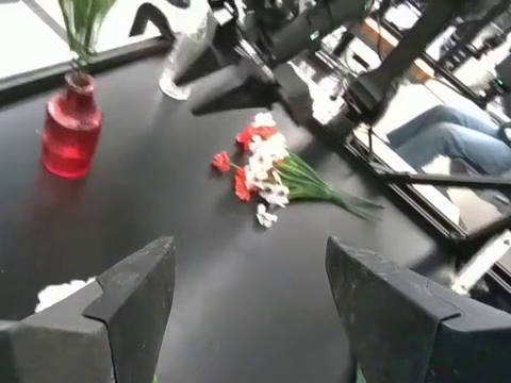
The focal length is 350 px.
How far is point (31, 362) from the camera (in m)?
0.038
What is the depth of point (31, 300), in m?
0.332
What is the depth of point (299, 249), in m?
0.531
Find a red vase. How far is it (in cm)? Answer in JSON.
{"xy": [73, 122], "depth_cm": 36.8}
